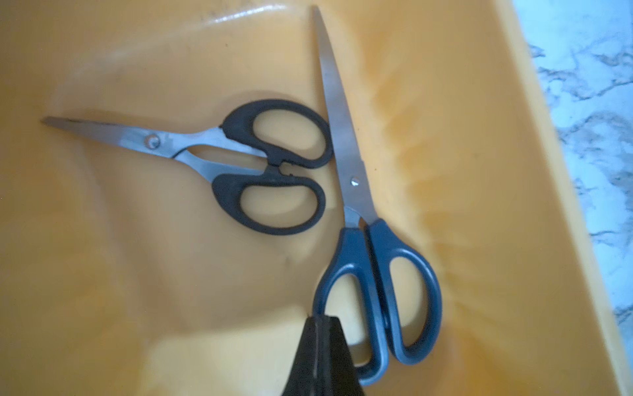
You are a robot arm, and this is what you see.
Q: Given a maximum fingertip travel of 4 cm, is the yellow box at 152,300 out of reach of the gripper? Return JSON.
A: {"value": true}
Q: is the robot's gripper to the right of the scissors at 234,136? Return JSON.
A: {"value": true}
Q: The yellow box at 152,300 doesn't move. Which direction in the frame, up or down, does the scissors at 234,136 have to travel to reach it? Return JSON.
A: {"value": "down"}
